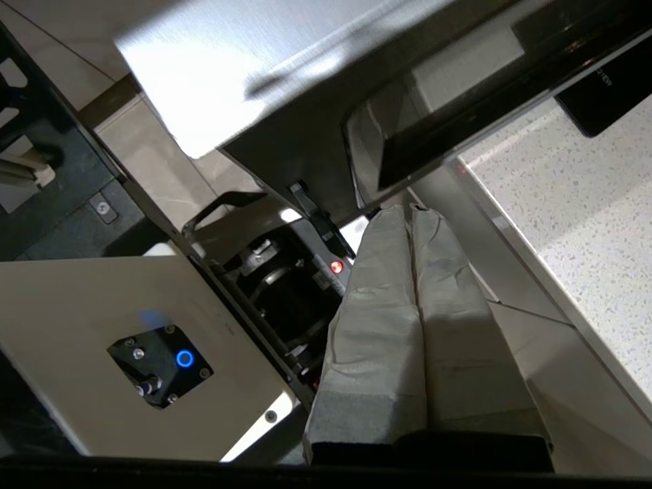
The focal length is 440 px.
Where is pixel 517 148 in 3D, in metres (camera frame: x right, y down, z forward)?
(0.163, -0.082, 0.357)

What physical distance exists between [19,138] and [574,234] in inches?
18.63

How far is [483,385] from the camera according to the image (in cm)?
7.4

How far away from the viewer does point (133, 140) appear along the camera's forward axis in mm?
1216

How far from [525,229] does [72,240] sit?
382mm

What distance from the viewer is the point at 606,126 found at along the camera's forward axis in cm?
34.4

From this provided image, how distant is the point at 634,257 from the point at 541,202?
0.302 feet

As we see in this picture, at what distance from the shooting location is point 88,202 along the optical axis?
1.240ft

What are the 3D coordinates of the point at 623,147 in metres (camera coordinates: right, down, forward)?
(0.252, -0.083, 0.346)

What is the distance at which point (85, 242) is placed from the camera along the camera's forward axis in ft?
1.250

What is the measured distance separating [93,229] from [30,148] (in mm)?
87

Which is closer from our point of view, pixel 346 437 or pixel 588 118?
pixel 346 437

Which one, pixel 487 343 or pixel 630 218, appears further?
pixel 630 218

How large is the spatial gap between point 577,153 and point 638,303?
5.44 inches

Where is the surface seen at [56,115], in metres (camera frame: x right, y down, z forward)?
(-0.219, -0.105, 0.373)

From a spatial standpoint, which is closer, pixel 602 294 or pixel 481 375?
pixel 481 375

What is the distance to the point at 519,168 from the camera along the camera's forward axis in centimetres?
35.6

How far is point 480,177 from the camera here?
36.1cm

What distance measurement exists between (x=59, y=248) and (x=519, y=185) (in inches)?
15.48

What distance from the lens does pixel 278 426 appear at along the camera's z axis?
38.0 cm

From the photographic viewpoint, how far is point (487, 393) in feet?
0.238
